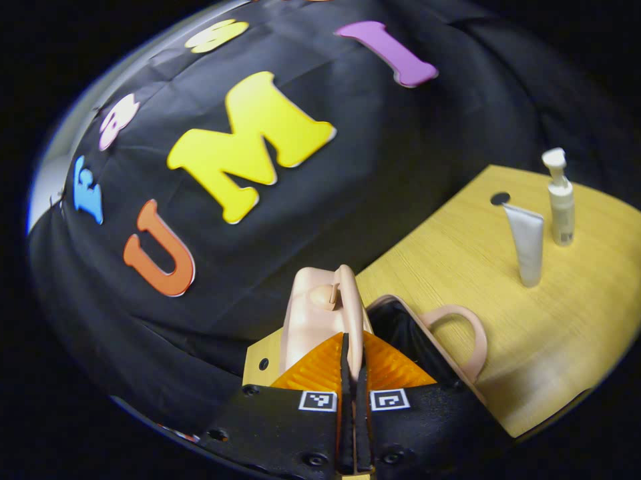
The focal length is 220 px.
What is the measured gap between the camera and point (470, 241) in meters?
0.334

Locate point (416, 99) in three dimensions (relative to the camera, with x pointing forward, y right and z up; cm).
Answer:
(32.6, 18.9, 35.3)

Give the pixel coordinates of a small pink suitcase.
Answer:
[312,320]

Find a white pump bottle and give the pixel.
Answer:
(561, 207)

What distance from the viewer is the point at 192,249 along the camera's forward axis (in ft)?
1.515

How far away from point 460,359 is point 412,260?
0.865ft

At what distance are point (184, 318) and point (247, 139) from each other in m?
0.617

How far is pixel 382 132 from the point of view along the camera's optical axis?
363mm

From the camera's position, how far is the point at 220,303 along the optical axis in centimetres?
52.5

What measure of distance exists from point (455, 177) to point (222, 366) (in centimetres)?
104.1

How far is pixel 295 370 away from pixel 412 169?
45.0 cm

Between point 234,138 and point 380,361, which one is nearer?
point 380,361

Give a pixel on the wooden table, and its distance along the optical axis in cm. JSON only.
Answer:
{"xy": [463, 267], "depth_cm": 31.2}

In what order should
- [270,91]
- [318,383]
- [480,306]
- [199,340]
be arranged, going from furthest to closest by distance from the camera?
[199,340] → [270,91] → [480,306] → [318,383]

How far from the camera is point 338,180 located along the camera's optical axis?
403 millimetres

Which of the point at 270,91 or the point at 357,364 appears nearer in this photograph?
the point at 357,364

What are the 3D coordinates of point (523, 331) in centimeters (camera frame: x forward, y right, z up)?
(15.0, 25.2, -13.7)

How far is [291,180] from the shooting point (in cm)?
40.2

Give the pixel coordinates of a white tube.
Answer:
(526,243)

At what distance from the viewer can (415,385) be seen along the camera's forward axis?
0.066 m

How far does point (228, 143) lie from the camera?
1.197 feet
